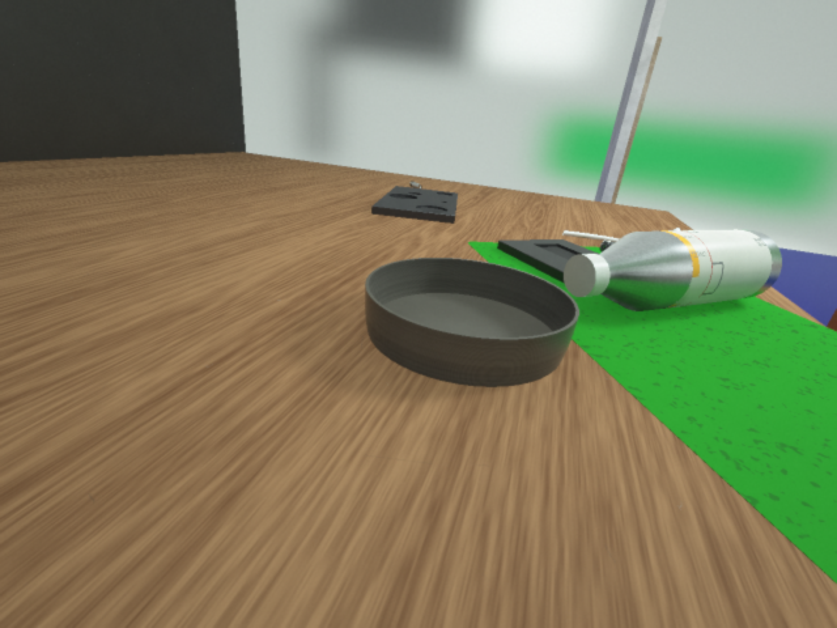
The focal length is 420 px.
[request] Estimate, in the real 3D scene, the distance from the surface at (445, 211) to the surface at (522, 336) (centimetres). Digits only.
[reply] 36.8
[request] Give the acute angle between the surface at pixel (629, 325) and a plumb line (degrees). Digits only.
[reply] 90
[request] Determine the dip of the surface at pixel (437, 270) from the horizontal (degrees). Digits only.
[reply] 88
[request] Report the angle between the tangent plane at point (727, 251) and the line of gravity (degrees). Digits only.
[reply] 43
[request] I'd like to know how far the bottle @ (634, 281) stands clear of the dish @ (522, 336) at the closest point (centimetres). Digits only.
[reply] 2.8
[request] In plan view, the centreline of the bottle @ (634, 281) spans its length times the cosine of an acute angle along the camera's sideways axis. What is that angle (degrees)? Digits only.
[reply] 24
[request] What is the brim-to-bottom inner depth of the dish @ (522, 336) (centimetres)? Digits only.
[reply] 2.7
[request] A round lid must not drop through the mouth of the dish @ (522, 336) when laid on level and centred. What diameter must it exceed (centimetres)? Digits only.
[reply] 12.4
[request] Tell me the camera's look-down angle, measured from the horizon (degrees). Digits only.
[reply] 24
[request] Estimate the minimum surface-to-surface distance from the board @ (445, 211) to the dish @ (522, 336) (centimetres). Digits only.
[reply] 25.8
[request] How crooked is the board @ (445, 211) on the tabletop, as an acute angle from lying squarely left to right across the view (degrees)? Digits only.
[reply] 84
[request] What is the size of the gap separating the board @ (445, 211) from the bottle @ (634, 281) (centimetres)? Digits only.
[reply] 25.0
